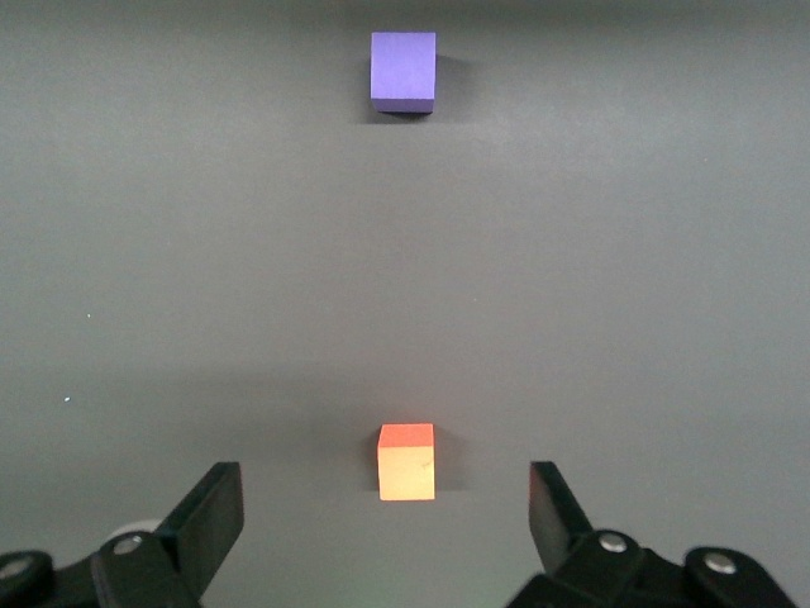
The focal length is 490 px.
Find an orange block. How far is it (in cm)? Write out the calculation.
Position in the image: (406, 462)
Endpoints: (405, 423), (405, 500)
Apparent size = 500 - 423 = 77 px
Actual size ≈ 8.5 cm
Depth = focal length * actual size / apparent size = 490 * 8.5 / 77 = 54.1 cm
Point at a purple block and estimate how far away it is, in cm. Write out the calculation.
Position in the image: (403, 71)
Endpoints: (370, 73), (436, 73)
Apparent size = 436 - 370 = 66 px
Actual size ≈ 6.3 cm
Depth = focal length * actual size / apparent size = 490 * 6.3 / 66 = 46.8 cm
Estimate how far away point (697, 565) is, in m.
0.095
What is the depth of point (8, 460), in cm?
60.7
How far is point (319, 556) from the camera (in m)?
0.618
